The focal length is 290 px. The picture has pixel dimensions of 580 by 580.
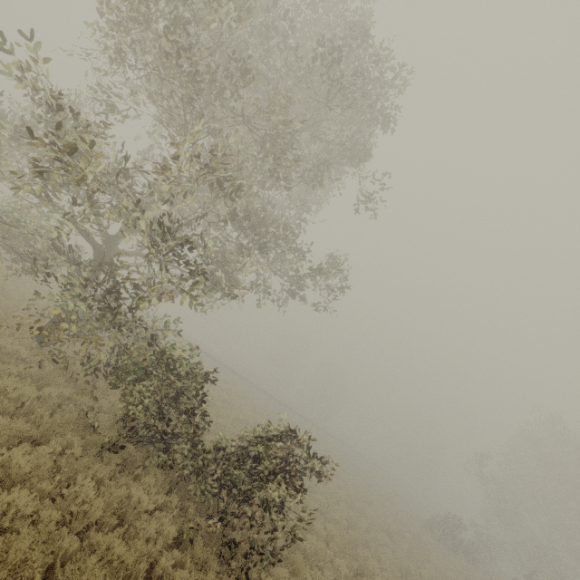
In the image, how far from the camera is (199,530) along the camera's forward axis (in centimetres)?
757

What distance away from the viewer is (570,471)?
27547 millimetres

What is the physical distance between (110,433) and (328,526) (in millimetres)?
10379

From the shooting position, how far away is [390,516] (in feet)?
75.5

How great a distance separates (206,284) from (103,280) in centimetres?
358

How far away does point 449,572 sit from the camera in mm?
18469

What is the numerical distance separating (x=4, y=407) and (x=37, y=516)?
3.21 meters

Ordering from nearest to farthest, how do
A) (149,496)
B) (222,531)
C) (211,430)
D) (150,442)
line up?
(222,531), (149,496), (150,442), (211,430)

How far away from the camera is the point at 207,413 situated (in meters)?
9.02

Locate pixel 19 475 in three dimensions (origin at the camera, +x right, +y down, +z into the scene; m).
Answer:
(-5.08, 3.48, 5.45)

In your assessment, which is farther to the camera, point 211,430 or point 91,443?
point 211,430

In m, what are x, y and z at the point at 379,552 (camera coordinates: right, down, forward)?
(4.41, 12.97, 14.34)

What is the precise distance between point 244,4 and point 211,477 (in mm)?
12064

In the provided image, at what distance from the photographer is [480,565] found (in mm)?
28906

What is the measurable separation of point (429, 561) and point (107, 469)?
815 inches

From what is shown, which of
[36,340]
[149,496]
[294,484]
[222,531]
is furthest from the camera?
[36,340]

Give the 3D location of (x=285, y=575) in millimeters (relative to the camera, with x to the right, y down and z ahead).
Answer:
(-134, 7671, 7805)

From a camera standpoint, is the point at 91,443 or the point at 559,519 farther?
the point at 559,519

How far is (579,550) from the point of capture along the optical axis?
86.1ft

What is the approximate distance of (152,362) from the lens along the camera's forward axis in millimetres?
8328

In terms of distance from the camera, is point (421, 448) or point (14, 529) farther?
point (421, 448)

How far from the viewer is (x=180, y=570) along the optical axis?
5992 millimetres

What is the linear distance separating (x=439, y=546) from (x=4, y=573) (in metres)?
33.2
